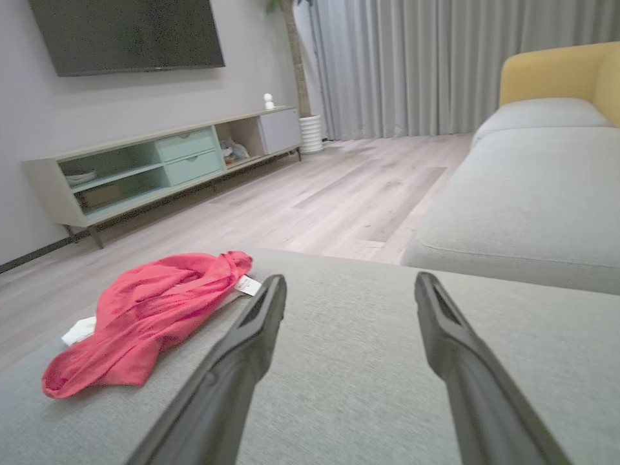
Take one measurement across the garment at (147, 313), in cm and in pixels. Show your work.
Actual size ≈ 23.3 cm
Endpoints: (63, 398), (206, 254)
Apparent size = √((206 - 63)² + (398 - 254)²) = 203 px
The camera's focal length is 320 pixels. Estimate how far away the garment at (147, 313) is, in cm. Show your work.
Distance = focal length · actual size / apparent size = 320 · 23.3 / 203 = 36.7 cm
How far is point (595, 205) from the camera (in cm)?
55.1
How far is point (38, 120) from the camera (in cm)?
166.3
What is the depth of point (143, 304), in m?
0.35
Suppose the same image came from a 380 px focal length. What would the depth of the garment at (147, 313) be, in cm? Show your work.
Distance = focal length · actual size / apparent size = 380 · 23.3 / 203 = 43.6 cm
